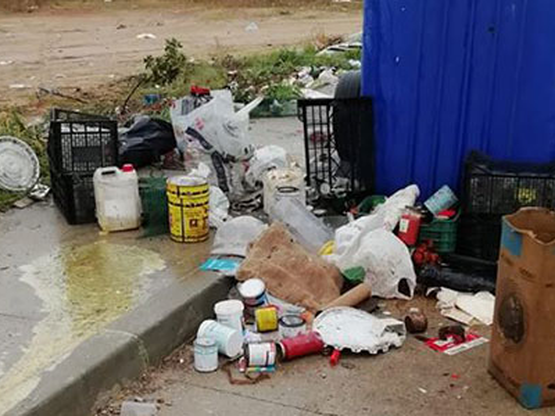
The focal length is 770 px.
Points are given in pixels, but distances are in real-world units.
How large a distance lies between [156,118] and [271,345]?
2.84 m

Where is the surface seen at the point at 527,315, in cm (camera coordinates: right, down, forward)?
(91, 39, 278)

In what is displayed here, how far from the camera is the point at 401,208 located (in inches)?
168

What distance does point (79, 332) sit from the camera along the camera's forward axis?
3.26 meters

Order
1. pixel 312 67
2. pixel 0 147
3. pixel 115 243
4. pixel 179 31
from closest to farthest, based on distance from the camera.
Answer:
pixel 115 243, pixel 0 147, pixel 312 67, pixel 179 31

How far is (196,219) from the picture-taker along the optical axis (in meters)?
4.29

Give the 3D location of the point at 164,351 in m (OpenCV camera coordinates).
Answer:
(-0.49, 0.62, 3.35)

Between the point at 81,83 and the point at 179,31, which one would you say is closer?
the point at 81,83

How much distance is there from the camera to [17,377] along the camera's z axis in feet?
9.57

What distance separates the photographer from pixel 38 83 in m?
11.2

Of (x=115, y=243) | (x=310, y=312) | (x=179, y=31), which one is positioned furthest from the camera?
(x=179, y=31)

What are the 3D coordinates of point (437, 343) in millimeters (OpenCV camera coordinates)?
(719, 607, 3431)

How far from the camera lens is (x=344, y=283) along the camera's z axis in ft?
12.9

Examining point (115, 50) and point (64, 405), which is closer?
point (64, 405)

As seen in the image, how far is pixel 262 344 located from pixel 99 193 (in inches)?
64.8

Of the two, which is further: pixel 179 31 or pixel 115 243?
pixel 179 31

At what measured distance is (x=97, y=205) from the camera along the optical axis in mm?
4467

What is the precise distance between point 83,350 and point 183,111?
8.21ft

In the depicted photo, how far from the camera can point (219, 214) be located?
457cm

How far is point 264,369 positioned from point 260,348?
87 mm

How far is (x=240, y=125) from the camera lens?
5.01 meters

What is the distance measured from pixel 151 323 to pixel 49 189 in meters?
2.16

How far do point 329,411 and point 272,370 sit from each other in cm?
37
